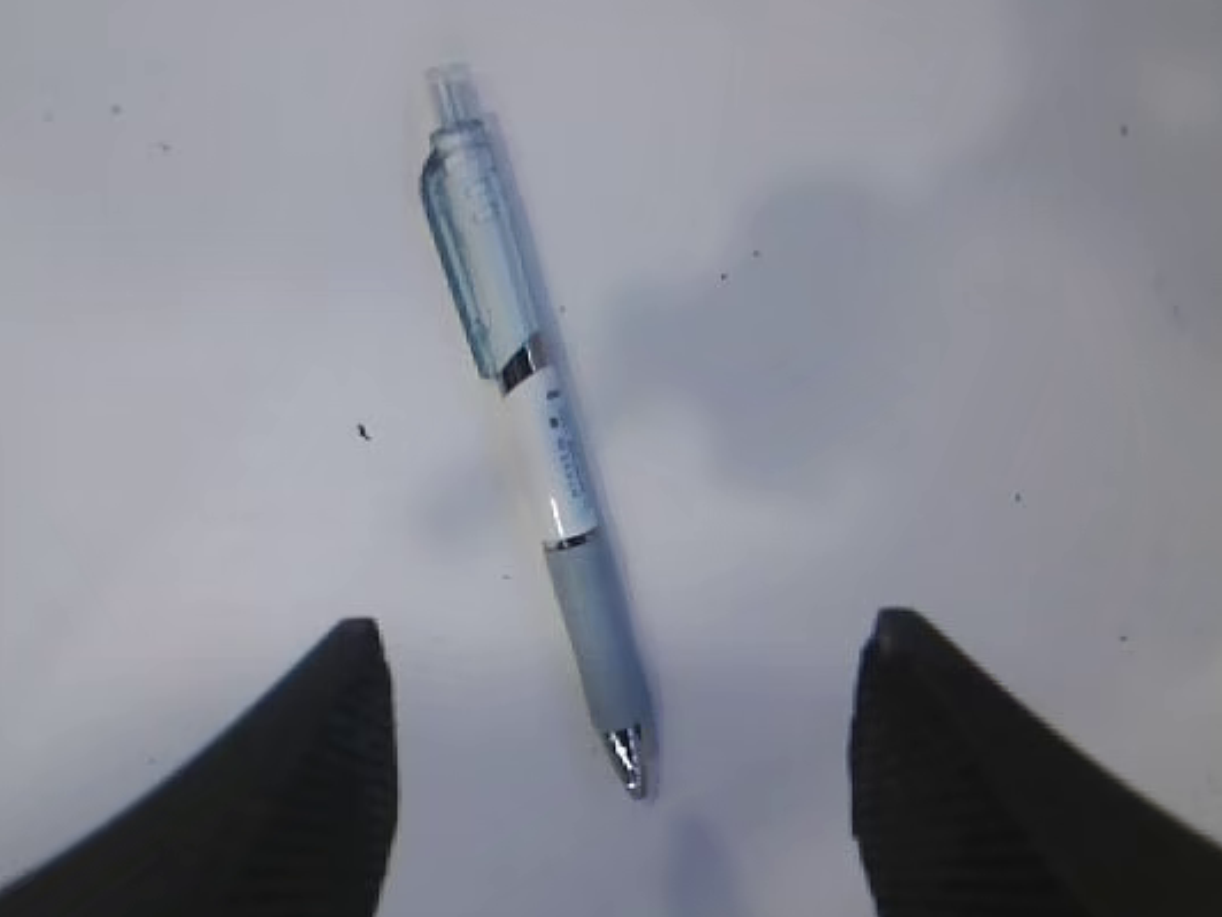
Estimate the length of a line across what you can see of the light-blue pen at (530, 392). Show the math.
Real size ≈ 15.4 cm
Edges: (432, 72), (653, 788)
Size in the image = √((653 - 432)² + (788 - 72)²) = 749 px
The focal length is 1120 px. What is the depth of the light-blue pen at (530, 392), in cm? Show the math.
Distance from the camera = focal length · real size / size in the image = 1120 · 15.4 / 749 = 23.0 cm
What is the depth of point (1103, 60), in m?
0.230
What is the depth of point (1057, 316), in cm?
23.3
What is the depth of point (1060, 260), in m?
0.232
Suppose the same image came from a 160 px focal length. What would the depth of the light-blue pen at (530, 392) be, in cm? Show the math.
Distance from the camera = focal length · real size / size in the image = 160 · 15.4 / 749 = 3.3 cm
